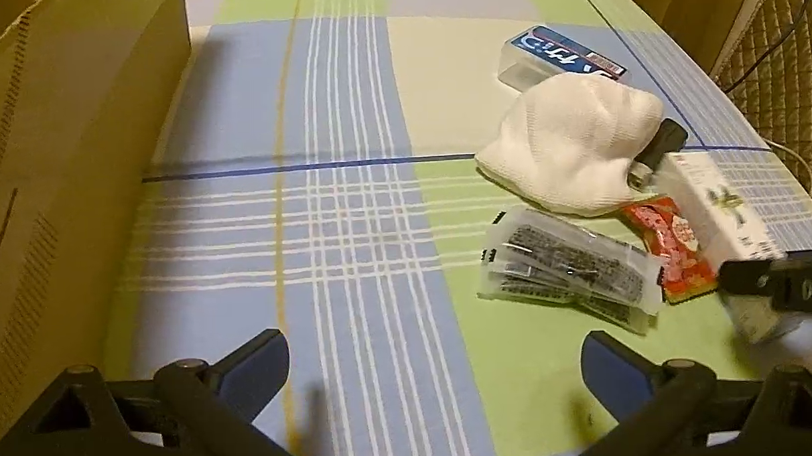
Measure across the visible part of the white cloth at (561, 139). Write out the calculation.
Actual size ≈ 8.0 cm
Opposite edges: (502, 119), (633, 163)
Size in pixels = sqrt((633 - 502)^2 + (163 - 119)^2) = 138 px
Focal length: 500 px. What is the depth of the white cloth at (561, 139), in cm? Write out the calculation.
Distance = focal length * actual size / size in pixels = 500 * 8.0 / 138 = 29.0 cm
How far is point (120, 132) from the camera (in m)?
0.206
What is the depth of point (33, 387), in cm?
11.5
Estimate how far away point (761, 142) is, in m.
0.360
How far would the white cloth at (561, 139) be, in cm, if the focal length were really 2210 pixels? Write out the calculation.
Distance = focal length * actual size / size in pixels = 2210 * 8.0 / 138 = 128.1 cm
